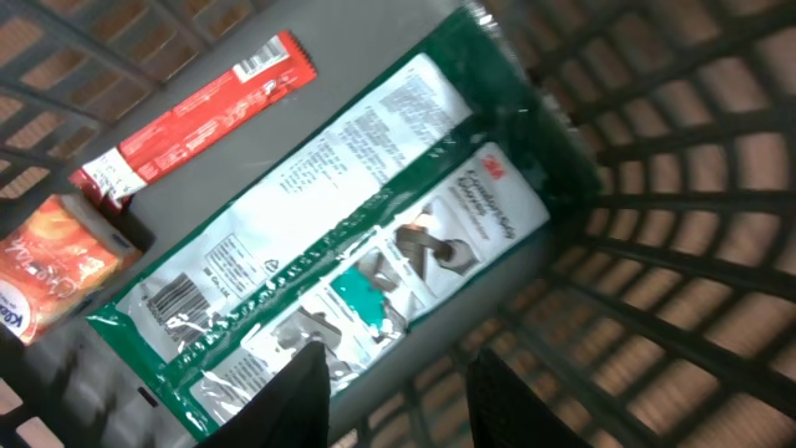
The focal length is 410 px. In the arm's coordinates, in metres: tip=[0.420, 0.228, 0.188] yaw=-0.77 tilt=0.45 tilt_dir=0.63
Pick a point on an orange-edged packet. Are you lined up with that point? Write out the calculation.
Orange-edged packet: pixel (65, 250)
Where the gripper would land: (379, 277)
Gap right in the picture ≈ -0.173 m
Gap up in the picture ≈ 0.016 m
Picture right, in the arm's axes = (cos(yaw), sin(yaw)) = (cos(-0.77), sin(-0.77)) = (0.718, -0.696)
Picture up, in the arm's axes = (-sin(yaw), cos(yaw)) = (0.696, 0.718)
Move = gap right * picture right + gap up * picture up = -0.173 * (0.718, -0.696) + 0.016 * (0.696, 0.718) = (-0.113, 0.132) m
New position = tip + move = (0.420, 0.228) + (-0.113, 0.132) = (0.307, 0.360) m
Length of the move = sqrt((-0.113)^2 + 0.132^2) = 0.174 m
Lined up (within 0.02 m)? 0.174 >= 0.02, so no
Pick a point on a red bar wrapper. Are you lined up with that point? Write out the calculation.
Red bar wrapper: pixel (277, 70)
Where the gripper would land: (379, 277)
Gap right in the picture ≈ -0.062 m
Gap up in the picture ≈ 0.124 m
Picture right, in the arm's axes = (cos(yaw), sin(yaw)) = (cos(-0.77), sin(-0.77)) = (0.718, -0.696)
Picture up, in the arm's axes = (-sin(yaw), cos(yaw)) = (0.696, 0.718)
Move = gap right * picture right + gap up * picture up = -0.062 * (0.718, -0.696) + 0.124 * (0.696, 0.718) = (0.042, 0.132) m
New position = tip + move = (0.420, 0.228) + (0.042, 0.132) = (0.462, 0.360) m
Length of the move = sqrt(0.042^2 + 0.132^2) = 0.139 m
Lined up (within 0.02 m)? 0.139 >= 0.02, so no
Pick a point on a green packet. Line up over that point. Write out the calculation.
Green packet: pixel (440, 168)
Where the gripper would land: (379, 277)
Gap right in the picture ≈ 0.036 m
Gap up in the picture ≈ 0.064 m
Picture right, in the arm's axes = (cos(yaw), sin(yaw)) = (cos(-0.77), sin(-0.77)) = (0.718, -0.696)
Picture up, in the arm's axes = (-sin(yaw), cos(yaw)) = (0.696, 0.718)
Move = gap right * picture right + gap up * picture up = 0.036 * (0.718, -0.696) + 0.064 * (0.696, 0.718) = (0.070, 0.021) m
New position = tip + move = (0.420, 0.228) + (0.070, 0.021) = (0.490, 0.249) m
Length of the move = sqrt(0.070^2 + 0.021^2) = 0.073 m
Already lined up (within 0.02 m)? 0.073 >= 0.02, so no
